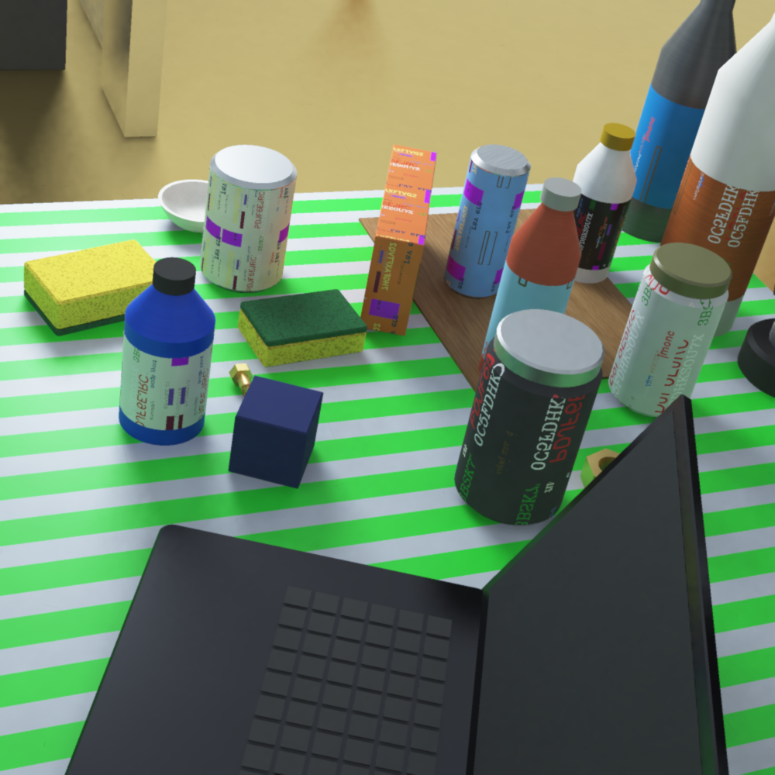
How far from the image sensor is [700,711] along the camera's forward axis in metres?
0.630

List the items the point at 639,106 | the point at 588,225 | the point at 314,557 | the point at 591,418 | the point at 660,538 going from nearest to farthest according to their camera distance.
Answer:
the point at 660,538 → the point at 314,557 → the point at 591,418 → the point at 588,225 → the point at 639,106

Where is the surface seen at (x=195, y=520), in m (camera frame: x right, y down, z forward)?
(-0.135, 0.093, 0.959)

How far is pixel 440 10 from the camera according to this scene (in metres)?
3.589

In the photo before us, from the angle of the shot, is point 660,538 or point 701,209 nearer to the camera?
point 660,538

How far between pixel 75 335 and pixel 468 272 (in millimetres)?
354

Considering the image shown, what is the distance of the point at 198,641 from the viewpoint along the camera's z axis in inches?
33.65

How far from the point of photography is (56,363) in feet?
3.523

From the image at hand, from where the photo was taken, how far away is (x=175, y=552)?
91.3 cm

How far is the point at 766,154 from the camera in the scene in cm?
115.4

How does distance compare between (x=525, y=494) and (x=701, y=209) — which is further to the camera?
(x=701, y=209)

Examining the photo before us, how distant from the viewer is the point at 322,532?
97.0 centimetres

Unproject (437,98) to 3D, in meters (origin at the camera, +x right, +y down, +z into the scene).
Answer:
(0.115, -0.665, 3.143)

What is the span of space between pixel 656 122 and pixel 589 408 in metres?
0.478

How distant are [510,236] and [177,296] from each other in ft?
1.217

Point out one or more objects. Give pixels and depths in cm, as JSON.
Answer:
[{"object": "bottle", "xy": [604, 201], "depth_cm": 125.2}, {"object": "jar", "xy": [528, 416], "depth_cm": 94.5}]

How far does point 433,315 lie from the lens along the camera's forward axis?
1216 millimetres

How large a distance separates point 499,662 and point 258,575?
17.3cm
